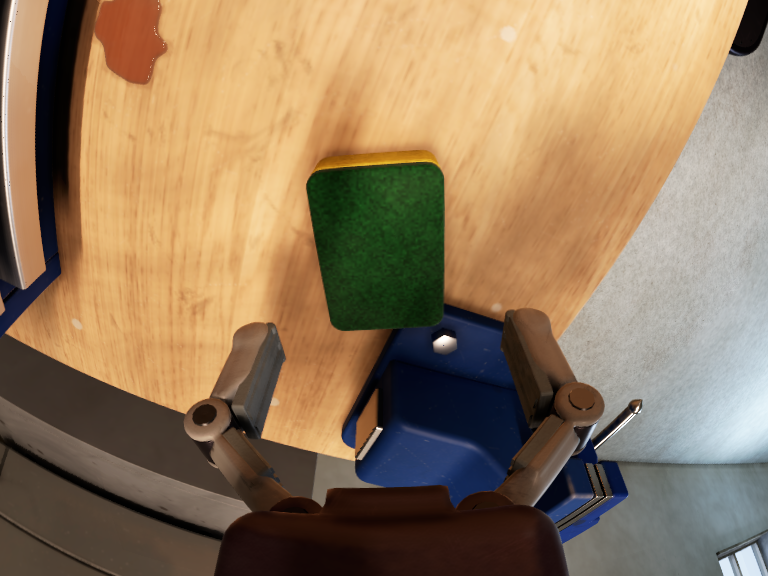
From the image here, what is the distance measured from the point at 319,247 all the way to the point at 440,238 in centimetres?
6.0

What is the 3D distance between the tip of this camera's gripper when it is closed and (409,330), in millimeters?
127

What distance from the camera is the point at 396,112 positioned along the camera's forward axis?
0.183m

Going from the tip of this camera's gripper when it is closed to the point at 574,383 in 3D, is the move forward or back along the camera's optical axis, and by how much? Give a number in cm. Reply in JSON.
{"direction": "back", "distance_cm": 3.4}

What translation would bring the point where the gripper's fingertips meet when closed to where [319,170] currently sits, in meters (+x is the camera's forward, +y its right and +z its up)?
(0.054, -0.032, 0.069)

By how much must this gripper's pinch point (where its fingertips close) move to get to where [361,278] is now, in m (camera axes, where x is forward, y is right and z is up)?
(0.083, -0.014, 0.019)

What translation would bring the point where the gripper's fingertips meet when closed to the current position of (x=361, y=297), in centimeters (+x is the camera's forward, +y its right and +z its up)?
(9.0, -1.4, 0.9)

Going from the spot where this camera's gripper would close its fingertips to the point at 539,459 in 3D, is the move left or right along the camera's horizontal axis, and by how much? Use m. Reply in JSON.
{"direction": "right", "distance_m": 0.030}

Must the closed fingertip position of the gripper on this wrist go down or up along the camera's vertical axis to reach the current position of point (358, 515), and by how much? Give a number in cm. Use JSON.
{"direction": "down", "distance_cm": 2.3}

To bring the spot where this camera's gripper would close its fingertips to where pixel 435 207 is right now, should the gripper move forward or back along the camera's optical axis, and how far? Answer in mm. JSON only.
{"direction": "forward", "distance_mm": 60}

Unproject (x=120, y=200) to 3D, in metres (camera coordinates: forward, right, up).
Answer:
(0.207, -0.171, 0.057)

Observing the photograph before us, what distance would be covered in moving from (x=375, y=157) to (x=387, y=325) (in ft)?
0.306

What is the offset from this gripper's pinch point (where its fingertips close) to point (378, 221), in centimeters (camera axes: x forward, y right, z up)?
(6.4, -0.5, 4.6)

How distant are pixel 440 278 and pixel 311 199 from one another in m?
0.078

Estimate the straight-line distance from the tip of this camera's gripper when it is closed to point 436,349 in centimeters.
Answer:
13.1

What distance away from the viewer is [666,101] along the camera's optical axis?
16.8 cm

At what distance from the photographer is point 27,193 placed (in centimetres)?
14.1

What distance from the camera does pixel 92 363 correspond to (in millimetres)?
296

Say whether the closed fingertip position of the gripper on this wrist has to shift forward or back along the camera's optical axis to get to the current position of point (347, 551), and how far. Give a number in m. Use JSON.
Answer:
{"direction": "back", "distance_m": 0.072}

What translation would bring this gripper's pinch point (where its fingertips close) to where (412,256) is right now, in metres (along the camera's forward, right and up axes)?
(0.075, 0.012, 0.030)
